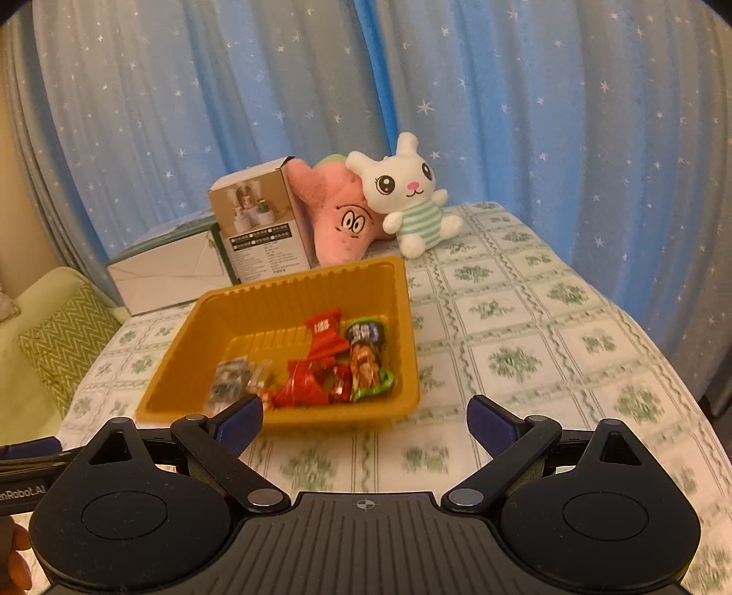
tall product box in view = yes
